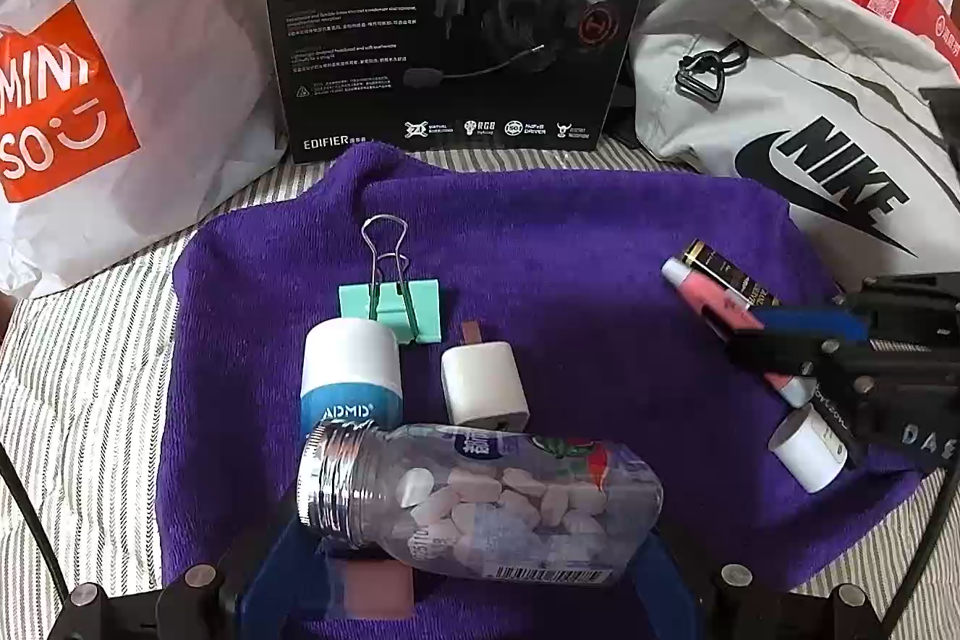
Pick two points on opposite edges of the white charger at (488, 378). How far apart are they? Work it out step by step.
Real size ≈ 2.7 cm
Edges: (443, 389), (518, 371)
Apparent size = √((518 - 443)² + (389 - 371)²) = 77 px
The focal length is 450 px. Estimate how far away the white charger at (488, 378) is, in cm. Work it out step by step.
Depth = focal length · real size / apparent size = 450 · 2.7 / 77 = 15.8 cm
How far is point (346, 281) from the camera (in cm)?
19.8
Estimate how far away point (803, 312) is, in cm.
14.7
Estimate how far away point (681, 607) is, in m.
0.069
